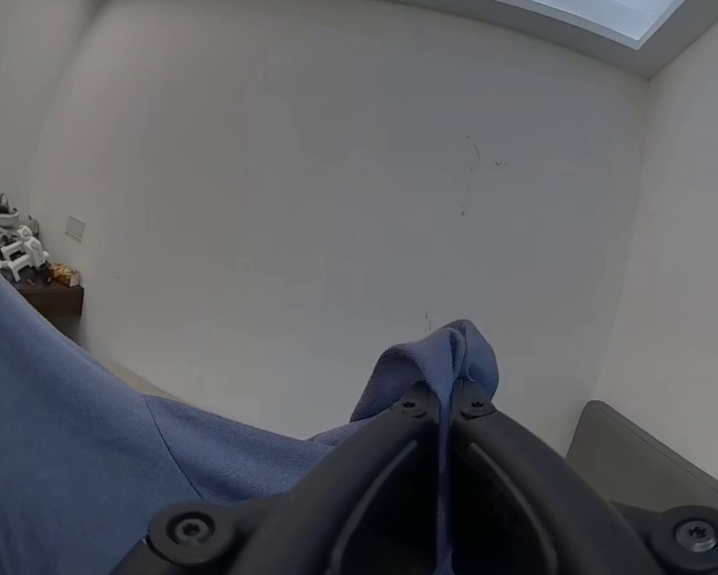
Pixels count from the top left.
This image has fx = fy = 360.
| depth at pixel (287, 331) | 133 cm |
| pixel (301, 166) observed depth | 129 cm |
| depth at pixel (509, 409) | 119 cm |
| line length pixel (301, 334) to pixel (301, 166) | 61 cm |
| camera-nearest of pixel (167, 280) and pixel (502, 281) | pixel (502, 281) |
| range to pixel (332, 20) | 125 cm |
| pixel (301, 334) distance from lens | 132 cm |
